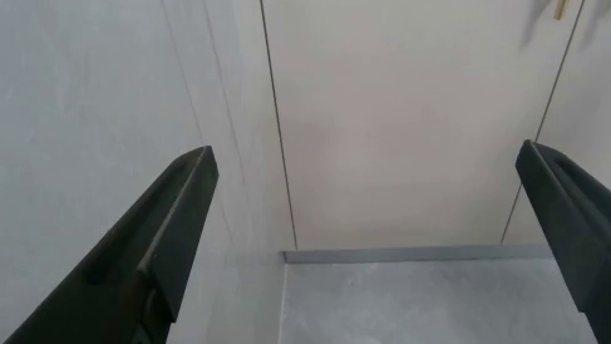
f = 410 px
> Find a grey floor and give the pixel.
(439, 322)
